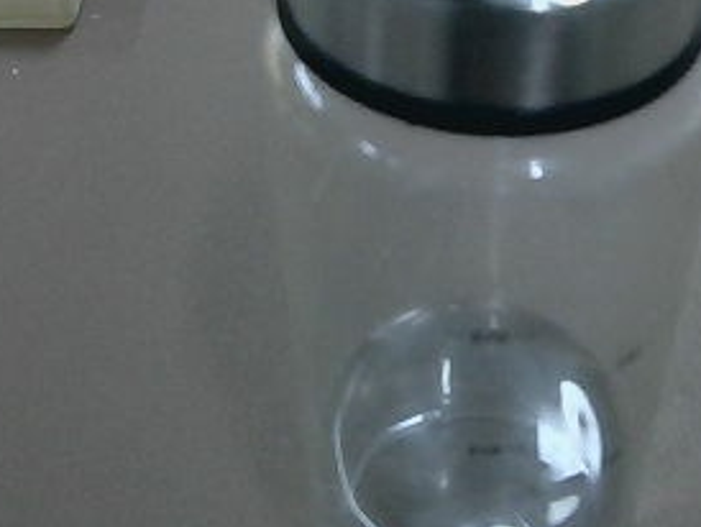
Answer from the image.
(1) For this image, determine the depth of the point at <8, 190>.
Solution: 12.8 inches
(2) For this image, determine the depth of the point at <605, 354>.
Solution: 6.1 inches
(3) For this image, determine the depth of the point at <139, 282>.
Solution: 11.9 inches
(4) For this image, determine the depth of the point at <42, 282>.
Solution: 12.0 inches
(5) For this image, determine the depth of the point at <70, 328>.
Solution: 11.6 inches
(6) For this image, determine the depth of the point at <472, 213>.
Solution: 5.2 inches
